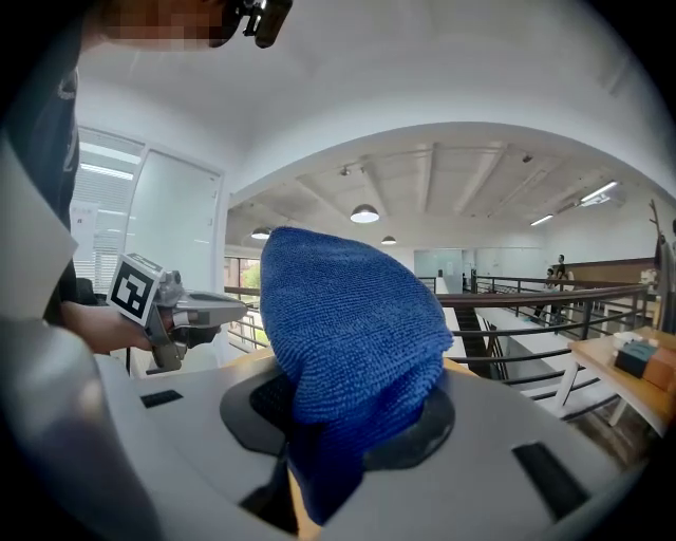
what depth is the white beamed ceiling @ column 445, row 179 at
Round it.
310 centimeters
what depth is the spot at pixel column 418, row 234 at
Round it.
484 centimeters
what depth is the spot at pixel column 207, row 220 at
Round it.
135 centimeters
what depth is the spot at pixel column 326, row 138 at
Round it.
110 centimeters
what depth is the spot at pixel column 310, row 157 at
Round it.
118 centimeters
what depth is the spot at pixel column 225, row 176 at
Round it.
146 centimeters
